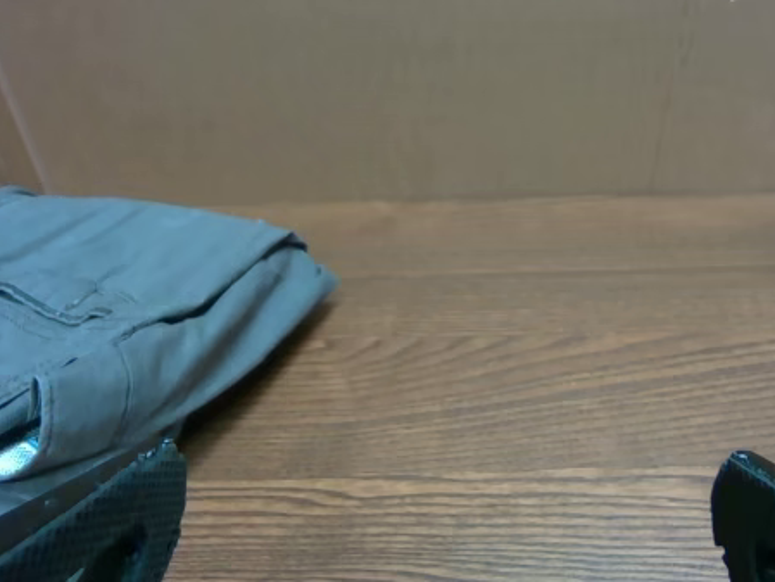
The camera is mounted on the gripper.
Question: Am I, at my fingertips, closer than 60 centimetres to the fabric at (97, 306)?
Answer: Yes.

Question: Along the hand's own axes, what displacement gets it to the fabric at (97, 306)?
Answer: Left by 21.3 centimetres; down by 9.1 centimetres; forward by 21.7 centimetres.

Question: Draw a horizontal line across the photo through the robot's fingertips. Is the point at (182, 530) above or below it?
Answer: Below.

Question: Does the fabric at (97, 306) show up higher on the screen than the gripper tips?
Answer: Yes.

